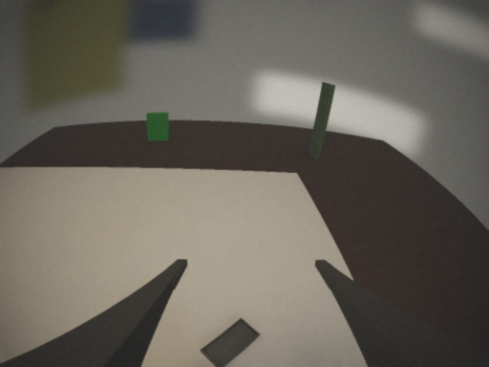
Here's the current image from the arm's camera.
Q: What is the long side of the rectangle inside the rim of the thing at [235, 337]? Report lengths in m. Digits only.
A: 0.07
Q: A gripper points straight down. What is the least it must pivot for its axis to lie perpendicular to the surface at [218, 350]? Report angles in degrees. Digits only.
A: 0
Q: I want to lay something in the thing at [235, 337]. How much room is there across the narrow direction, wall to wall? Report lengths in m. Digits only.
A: 0.03
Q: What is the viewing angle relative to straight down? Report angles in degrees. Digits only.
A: 58
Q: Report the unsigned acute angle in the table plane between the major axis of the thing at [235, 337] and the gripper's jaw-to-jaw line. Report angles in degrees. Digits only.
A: 46
